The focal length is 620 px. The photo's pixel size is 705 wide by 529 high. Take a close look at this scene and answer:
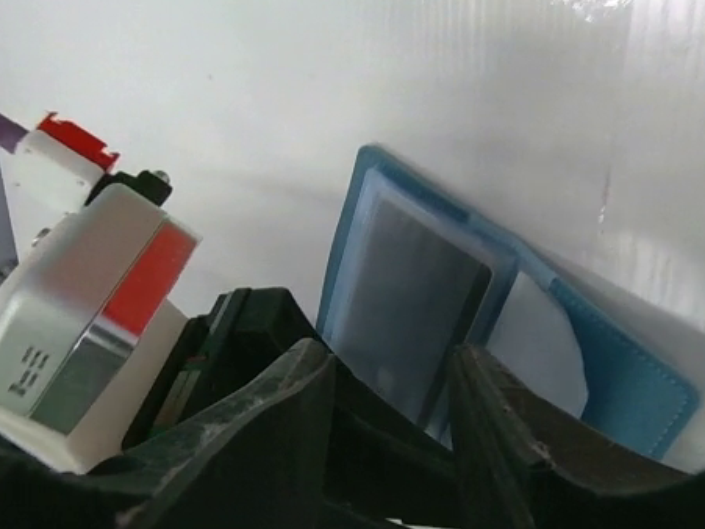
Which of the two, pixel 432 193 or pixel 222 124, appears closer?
pixel 432 193

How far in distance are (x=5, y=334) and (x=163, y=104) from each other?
9.84 inches

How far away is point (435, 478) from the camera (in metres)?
0.20

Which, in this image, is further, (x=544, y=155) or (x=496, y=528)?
(x=544, y=155)

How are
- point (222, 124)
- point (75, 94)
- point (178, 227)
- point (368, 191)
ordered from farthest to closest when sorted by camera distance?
1. point (75, 94)
2. point (222, 124)
3. point (368, 191)
4. point (178, 227)

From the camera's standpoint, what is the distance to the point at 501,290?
0.22m

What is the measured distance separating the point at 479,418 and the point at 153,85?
0.31 meters

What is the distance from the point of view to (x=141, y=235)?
0.13 meters

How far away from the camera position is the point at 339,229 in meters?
0.27

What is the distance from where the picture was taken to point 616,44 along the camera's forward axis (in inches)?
6.86

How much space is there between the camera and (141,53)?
355mm

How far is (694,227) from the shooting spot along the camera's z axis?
17.0 cm

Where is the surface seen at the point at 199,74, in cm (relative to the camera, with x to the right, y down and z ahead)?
(-7.8, -9.7, 32.0)

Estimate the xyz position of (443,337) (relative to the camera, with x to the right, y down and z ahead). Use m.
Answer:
(0.037, 0.030, 0.239)

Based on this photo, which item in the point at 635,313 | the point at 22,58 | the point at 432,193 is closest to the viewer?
the point at 635,313

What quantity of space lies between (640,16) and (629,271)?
76 millimetres

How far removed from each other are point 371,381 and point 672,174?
0.15 m

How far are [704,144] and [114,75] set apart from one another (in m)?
0.34

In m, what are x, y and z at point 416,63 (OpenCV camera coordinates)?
(0.024, -0.074, 0.225)

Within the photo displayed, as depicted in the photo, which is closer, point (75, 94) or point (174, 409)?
point (174, 409)

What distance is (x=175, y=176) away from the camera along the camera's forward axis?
0.36 m

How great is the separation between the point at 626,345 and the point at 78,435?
16.1 cm

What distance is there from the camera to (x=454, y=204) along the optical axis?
226 millimetres
